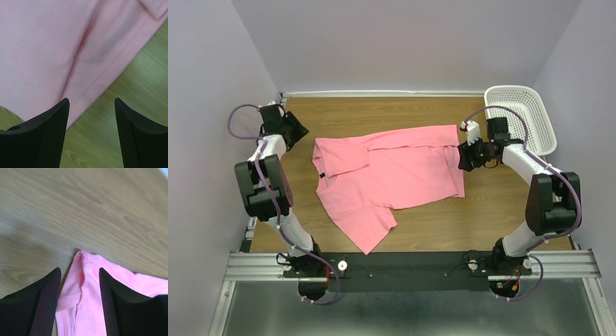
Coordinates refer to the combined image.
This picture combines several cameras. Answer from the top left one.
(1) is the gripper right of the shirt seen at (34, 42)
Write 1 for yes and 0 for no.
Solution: 1
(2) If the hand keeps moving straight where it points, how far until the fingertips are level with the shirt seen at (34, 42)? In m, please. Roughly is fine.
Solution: 0.08 m more.
